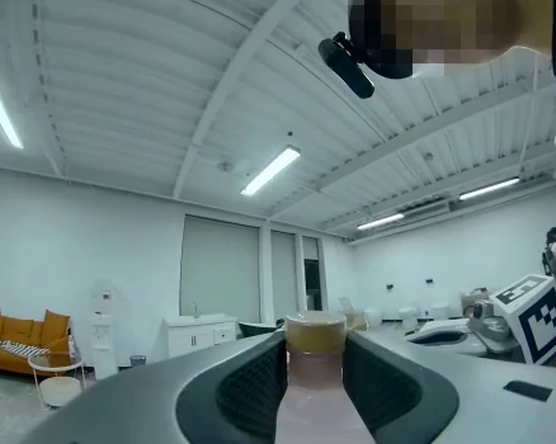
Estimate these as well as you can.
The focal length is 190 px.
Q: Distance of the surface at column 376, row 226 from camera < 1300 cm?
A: Yes
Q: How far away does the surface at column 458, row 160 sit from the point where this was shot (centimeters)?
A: I'd estimate 243.0 cm.
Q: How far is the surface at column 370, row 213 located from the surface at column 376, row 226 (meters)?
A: roughly 1.365 m
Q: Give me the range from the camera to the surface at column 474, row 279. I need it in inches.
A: Around 122.9 in.
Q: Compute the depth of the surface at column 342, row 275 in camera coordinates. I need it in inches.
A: It's roughly 221.2 in from the lens.
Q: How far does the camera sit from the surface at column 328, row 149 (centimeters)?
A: The surface at column 328, row 149 sits about 260.8 cm away.
